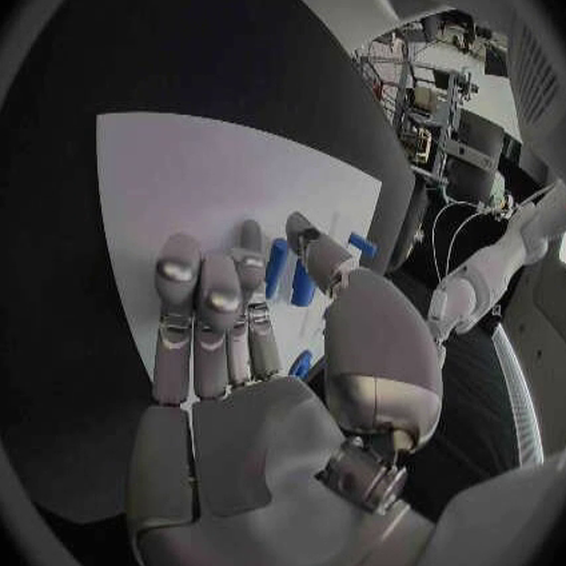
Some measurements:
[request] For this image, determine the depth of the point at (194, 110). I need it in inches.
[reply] around 3.0in
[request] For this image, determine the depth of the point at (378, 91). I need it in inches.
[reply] around 38.6in
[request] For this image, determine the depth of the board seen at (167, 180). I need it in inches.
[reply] around 3.3in
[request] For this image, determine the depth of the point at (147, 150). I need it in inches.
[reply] around 2.7in
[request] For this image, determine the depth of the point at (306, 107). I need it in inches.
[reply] around 4.9in
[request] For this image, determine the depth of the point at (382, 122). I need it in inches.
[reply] around 8.4in
